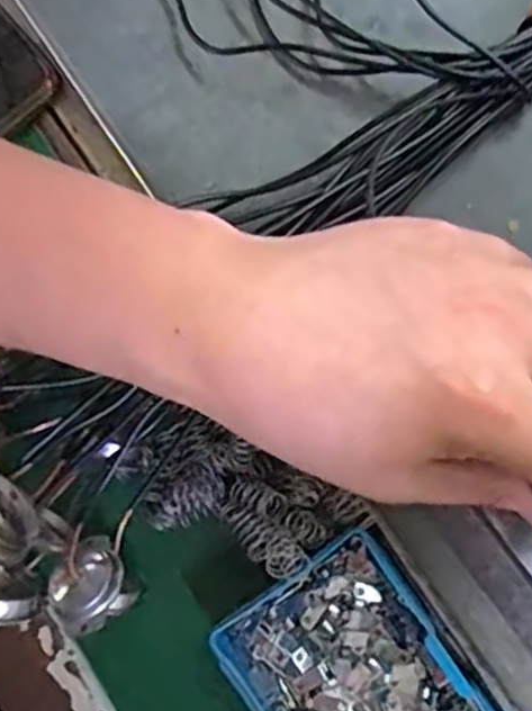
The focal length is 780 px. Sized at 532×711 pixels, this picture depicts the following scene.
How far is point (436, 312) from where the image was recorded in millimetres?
203

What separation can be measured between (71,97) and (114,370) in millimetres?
191

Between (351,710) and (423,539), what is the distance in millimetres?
72

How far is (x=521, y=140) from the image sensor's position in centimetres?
30.5

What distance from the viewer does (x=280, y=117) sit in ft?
1.03

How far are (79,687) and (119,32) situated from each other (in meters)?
0.27

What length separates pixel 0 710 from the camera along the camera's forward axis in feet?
1.07

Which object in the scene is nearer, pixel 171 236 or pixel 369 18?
pixel 171 236

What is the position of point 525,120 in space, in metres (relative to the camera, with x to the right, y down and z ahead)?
(0.105, -0.095, 0.304)

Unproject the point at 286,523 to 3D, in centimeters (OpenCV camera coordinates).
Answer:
(0.8, 6.3, 29.8)

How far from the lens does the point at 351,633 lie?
30.4 centimetres

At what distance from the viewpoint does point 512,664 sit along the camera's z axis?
0.27 m

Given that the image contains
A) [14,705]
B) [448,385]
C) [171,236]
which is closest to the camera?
[448,385]

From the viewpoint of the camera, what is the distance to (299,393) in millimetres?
207

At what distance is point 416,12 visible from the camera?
319 millimetres

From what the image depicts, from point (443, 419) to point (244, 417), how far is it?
5.4 cm

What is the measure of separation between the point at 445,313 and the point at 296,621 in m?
0.16

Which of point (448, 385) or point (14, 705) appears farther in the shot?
point (14, 705)

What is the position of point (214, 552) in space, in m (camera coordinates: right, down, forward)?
(-0.021, 0.081, 0.331)

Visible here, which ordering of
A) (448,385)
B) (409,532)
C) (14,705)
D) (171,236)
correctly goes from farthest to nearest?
1. (14,705)
2. (409,532)
3. (171,236)
4. (448,385)

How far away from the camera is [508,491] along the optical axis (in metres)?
0.23

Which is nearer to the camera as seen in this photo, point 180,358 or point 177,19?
point 180,358

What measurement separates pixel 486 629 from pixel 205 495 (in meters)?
0.12
